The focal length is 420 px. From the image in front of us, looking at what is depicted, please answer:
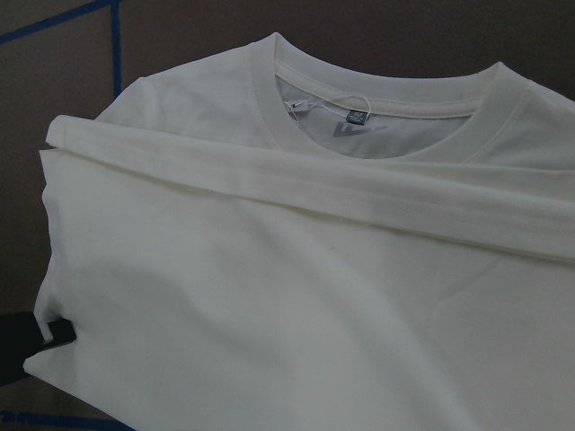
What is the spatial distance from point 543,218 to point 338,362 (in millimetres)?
166

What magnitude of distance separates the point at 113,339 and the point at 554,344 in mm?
338

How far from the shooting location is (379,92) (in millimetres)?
301

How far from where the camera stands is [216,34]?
351 mm

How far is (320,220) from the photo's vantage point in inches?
12.24

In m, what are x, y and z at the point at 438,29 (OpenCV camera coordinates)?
(0.106, -0.130, 0.292)

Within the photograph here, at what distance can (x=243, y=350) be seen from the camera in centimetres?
32.4

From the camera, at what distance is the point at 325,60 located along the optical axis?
12.53 inches

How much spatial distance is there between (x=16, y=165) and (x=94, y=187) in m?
0.108

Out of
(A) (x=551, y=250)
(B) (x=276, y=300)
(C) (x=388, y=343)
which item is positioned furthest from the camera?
(B) (x=276, y=300)

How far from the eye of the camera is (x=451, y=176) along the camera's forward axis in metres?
0.282

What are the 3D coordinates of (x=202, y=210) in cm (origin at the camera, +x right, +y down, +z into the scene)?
(-7.1, -0.3, 34.4)

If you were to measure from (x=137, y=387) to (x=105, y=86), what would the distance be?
27.2cm

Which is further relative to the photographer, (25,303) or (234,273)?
(25,303)

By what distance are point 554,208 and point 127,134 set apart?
0.338 meters

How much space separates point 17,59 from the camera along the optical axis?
1.415ft

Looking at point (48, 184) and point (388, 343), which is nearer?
point (388, 343)

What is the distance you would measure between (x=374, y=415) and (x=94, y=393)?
0.803 ft

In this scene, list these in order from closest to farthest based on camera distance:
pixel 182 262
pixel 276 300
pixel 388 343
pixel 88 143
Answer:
pixel 388 343 → pixel 276 300 → pixel 182 262 → pixel 88 143

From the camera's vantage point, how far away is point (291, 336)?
1.023 feet

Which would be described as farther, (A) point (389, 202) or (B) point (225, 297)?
(B) point (225, 297)

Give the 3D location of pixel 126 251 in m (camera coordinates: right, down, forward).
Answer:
(-0.143, 0.033, 0.366)

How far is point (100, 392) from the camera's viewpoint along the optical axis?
36.4cm
